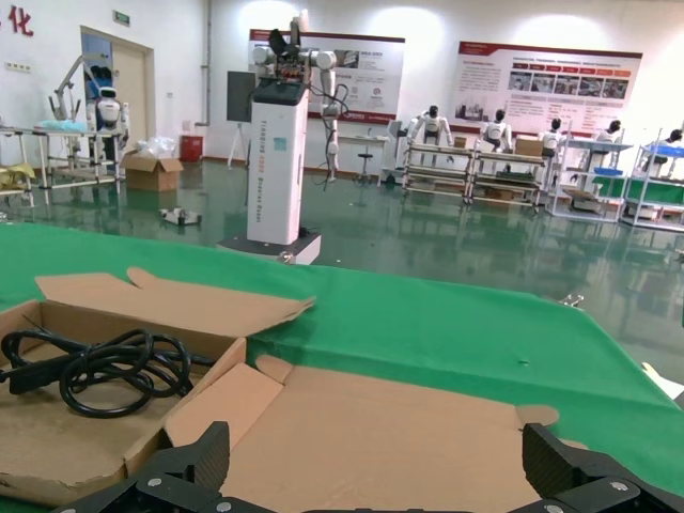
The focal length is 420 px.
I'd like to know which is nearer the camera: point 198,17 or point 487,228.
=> Point 487,228.
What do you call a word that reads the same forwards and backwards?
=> It's called a palindrome.
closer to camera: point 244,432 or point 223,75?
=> Point 244,432.
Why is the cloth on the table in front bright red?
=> The cloth on the table is actually green, not red.
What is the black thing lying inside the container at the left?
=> It's a coiled black cable.
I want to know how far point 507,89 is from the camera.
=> 6.02 meters.
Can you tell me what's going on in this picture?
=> It shows a robotics workspace with an opened cardboard box on a covered table in front, and several robots, shelves and wall posters in the room behind.
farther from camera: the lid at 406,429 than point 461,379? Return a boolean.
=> False
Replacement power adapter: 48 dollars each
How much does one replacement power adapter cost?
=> One replacement power adapter costs 48 dollars.
